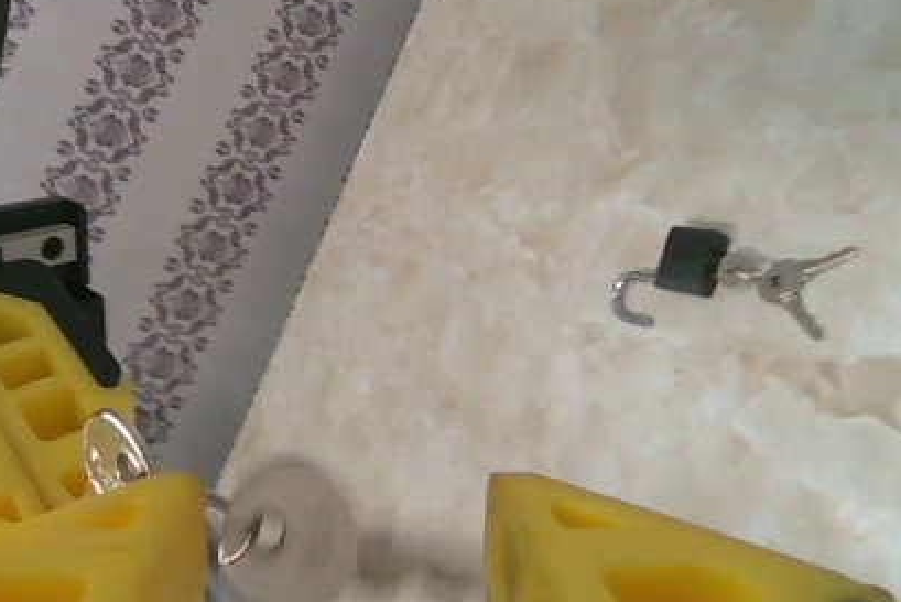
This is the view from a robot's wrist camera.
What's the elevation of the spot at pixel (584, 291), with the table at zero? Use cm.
0.0
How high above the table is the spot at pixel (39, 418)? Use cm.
29.5
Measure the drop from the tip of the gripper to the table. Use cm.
27.7
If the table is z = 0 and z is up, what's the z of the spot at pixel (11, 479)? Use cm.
29.9
